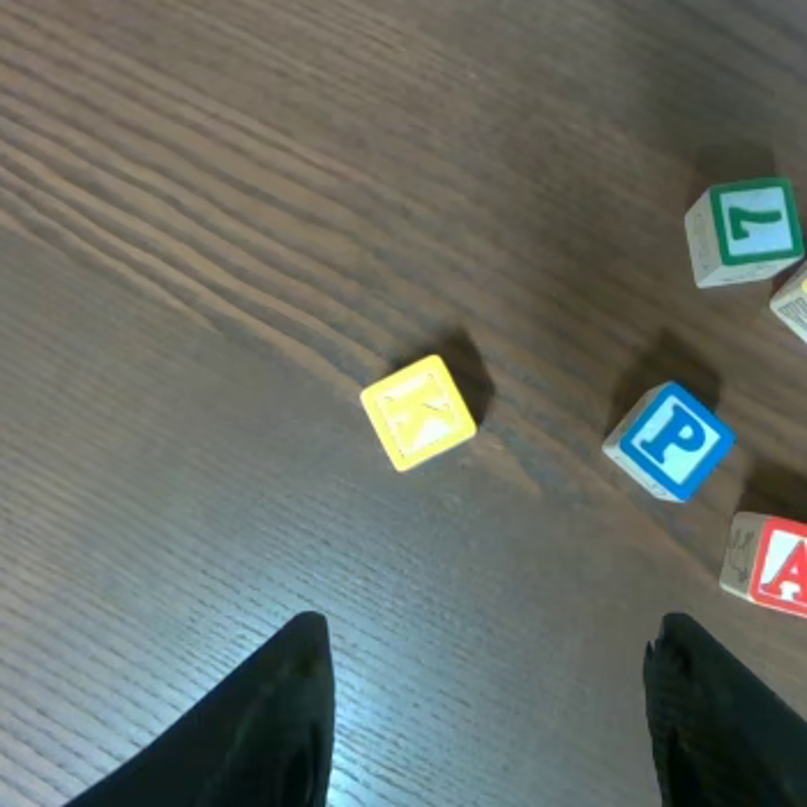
fingertip distance (the blue-lettered cube seen at <672, 441>): 16.9 centimeters
fingertips → the yellow cube seen at <416, 406>: 15.9 centimeters
